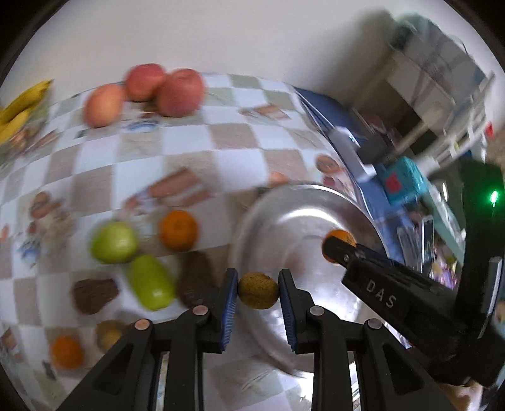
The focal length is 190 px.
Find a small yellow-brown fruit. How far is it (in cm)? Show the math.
Position in the image: (258, 291)
Edges: (258, 272), (258, 309)
Size in the image = 309 − 272 = 37 px
Physical size ≈ 2.2 cm
Depth = focal length × physical size / size in the image = 190 × 2.2 / 37 = 11.3 cm
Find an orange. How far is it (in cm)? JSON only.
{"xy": [177, 229], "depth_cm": 16.4}
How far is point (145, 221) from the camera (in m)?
0.184
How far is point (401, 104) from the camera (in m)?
0.479
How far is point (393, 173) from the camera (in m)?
0.324
